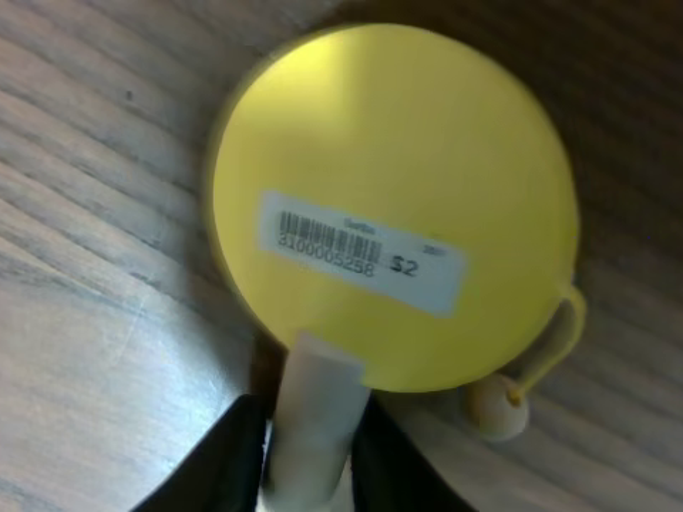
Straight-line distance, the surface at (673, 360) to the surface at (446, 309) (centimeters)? 5.5
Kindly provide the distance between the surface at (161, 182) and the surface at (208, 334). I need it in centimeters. 3.1
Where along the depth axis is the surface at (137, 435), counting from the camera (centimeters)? 10.1
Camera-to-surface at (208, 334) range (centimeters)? 9.1
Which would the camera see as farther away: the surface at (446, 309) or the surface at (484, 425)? surface at (484, 425)
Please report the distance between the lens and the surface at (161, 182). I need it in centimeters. 8.0
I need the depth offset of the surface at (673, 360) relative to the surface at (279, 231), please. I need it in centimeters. 2.3
